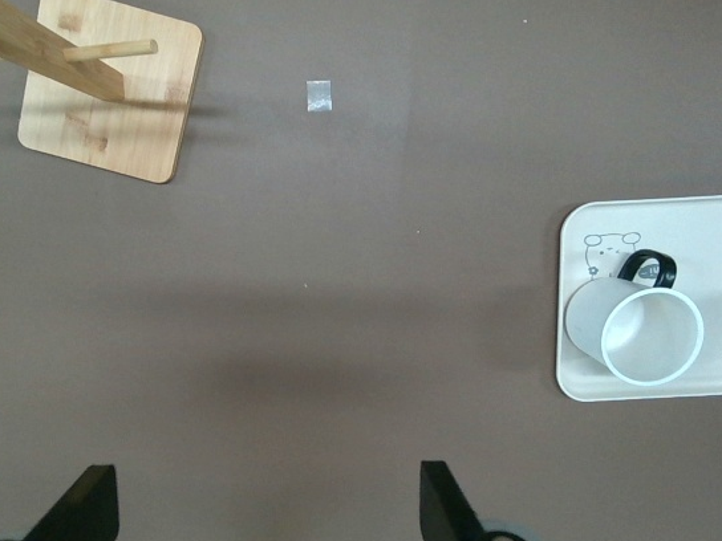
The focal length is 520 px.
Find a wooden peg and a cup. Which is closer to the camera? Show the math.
Wooden peg: at (136, 48), depth ~ 36.3 cm
Cup: at (640, 330), depth ~ 56.3 cm
Comparison: 36.3 < 56.3
Closer to the camera: wooden peg
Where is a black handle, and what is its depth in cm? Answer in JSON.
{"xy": [666, 275], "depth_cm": 53.3}
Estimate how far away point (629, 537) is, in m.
0.600
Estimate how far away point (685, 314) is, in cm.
49.6
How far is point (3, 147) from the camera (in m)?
0.531
